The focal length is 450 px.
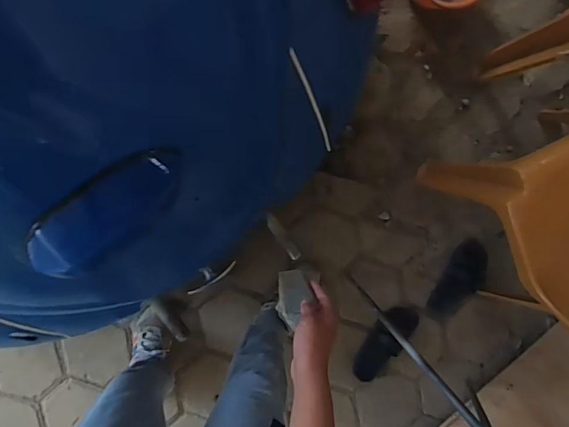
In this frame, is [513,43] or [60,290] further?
[513,43]

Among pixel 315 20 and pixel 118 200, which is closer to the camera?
pixel 118 200

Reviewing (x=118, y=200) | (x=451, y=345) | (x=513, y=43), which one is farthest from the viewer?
(x=451, y=345)

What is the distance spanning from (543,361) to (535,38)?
856 mm

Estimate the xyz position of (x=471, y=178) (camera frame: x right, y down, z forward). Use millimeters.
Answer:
(454, -84, 1075)

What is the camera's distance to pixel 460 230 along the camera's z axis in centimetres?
133.8

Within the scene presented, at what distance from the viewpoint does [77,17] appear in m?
0.778

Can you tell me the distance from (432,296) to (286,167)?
25.71 inches

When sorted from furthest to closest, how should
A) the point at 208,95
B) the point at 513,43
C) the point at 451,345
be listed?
the point at 451,345 → the point at 513,43 → the point at 208,95

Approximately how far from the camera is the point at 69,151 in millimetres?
840

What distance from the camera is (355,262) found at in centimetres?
131.2

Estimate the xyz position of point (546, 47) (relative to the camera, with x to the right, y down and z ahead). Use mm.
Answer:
(595, -377, 999)

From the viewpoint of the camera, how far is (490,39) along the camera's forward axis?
1.275 meters

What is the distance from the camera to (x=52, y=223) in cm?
63.6

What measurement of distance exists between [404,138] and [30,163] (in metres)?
0.925

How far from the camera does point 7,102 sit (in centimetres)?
75.9

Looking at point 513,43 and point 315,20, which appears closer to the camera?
point 315,20

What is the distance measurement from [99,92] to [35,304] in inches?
16.86

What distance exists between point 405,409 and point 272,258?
67.9 centimetres

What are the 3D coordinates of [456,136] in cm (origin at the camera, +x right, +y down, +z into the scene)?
(50.4, -22.6, 130.0)

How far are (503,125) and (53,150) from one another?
1.143 m

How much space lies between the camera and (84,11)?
77.9 centimetres

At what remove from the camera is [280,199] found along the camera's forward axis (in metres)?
1.067
